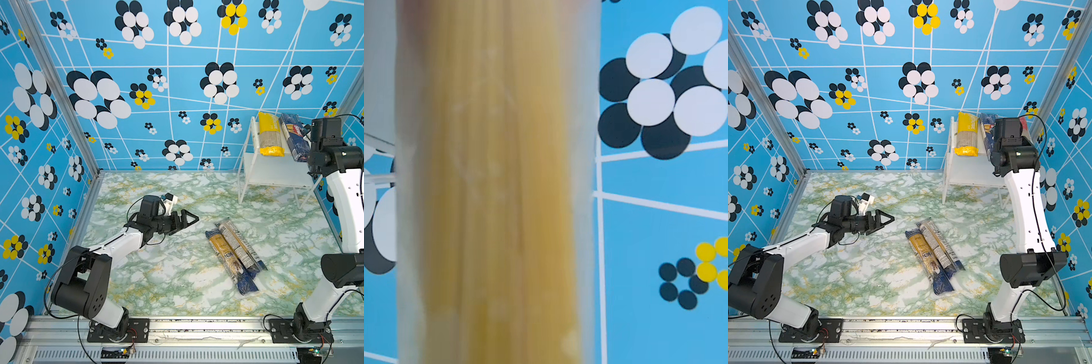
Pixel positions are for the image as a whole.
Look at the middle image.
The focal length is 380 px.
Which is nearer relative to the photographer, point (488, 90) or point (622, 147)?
point (488, 90)

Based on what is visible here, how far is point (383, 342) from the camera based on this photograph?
1.312 ft

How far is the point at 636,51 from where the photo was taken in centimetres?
31.6

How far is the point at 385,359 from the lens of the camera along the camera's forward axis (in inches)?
15.58

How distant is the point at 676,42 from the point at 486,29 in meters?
0.275

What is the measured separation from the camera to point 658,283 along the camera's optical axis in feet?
0.958

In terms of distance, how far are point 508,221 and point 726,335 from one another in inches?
10.11

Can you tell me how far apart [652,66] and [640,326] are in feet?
0.606

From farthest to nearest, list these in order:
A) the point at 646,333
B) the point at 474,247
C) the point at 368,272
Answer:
the point at 368,272 > the point at 646,333 > the point at 474,247

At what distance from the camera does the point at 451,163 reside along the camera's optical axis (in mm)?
62

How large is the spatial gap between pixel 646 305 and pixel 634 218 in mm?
59

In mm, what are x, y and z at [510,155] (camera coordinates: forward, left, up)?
(63, 6, 4)

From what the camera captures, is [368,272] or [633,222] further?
[368,272]

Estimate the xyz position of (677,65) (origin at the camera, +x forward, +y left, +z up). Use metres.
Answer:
(0.302, -0.098, 0.084)

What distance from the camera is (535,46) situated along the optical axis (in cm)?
6.6

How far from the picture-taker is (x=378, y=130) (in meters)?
0.142

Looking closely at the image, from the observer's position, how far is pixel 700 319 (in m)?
0.278
